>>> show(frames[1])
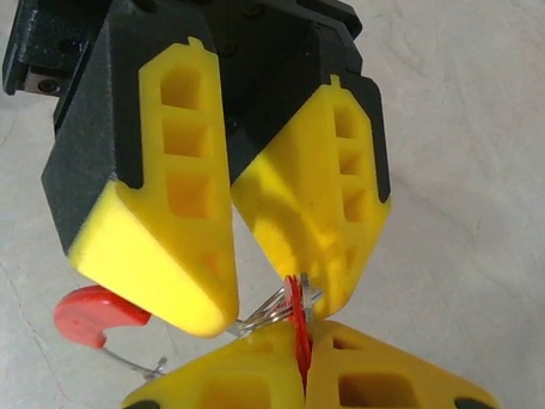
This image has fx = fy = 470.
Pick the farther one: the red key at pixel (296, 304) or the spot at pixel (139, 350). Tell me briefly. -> The spot at pixel (139, 350), by depth.
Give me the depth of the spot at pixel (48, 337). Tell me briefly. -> Maybe 354 millimetres.
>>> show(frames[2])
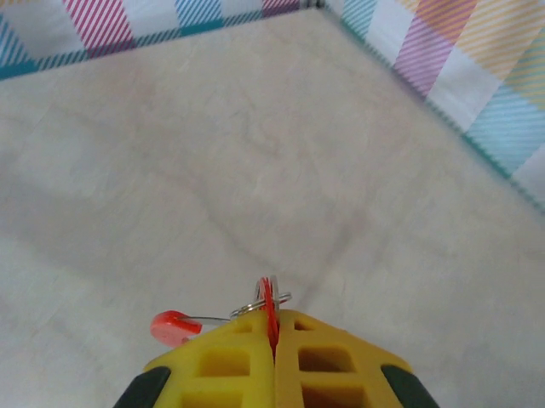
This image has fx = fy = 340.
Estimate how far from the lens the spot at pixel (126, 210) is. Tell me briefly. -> About 398 millimetres.
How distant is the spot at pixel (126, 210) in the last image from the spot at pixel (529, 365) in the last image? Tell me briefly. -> ~447 millimetres
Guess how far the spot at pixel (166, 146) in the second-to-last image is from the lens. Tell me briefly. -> 98 millimetres, roughly.
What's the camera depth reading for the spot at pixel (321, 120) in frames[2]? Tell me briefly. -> Depth: 486 millimetres.
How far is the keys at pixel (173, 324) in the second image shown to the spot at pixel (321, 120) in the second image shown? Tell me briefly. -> ~403 millimetres
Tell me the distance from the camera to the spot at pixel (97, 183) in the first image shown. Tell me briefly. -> Estimated at 94 millimetres.
